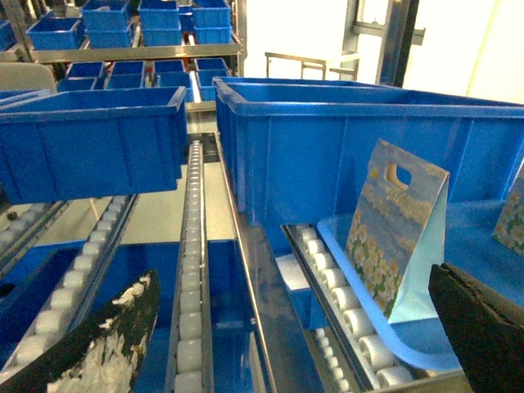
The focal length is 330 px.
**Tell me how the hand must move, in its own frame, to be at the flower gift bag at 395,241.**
Right 11.0 centimeters, down 12.0 centimeters and forward 17.6 centimeters.

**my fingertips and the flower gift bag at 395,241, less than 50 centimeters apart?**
Yes.

